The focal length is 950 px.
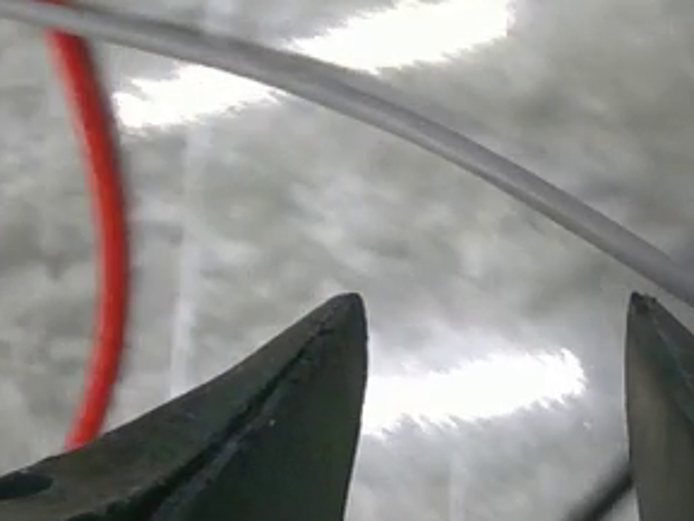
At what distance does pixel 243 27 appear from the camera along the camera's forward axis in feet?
0.747

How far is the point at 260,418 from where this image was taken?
10.2 cm

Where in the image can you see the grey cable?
[339,99]

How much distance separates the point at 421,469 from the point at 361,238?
57 millimetres

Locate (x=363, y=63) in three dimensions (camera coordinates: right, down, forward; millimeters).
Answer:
(4, -45, 218)

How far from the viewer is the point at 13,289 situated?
26.7cm

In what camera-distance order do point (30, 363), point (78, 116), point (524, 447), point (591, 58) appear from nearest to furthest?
1. point (591, 58)
2. point (524, 447)
3. point (78, 116)
4. point (30, 363)

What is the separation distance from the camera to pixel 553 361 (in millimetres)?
213

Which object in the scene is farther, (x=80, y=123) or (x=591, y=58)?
(x=80, y=123)

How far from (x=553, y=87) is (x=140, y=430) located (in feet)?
0.434

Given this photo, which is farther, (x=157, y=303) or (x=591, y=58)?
(x=157, y=303)

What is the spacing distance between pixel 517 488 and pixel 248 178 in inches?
3.84

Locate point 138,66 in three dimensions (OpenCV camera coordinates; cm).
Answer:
(-5.0, -4.8, 24.1)

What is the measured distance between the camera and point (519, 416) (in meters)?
0.218

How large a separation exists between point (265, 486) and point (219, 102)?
14.6 cm

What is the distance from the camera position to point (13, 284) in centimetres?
26.6

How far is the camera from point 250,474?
9.8 cm

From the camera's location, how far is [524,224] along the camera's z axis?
0.209 meters
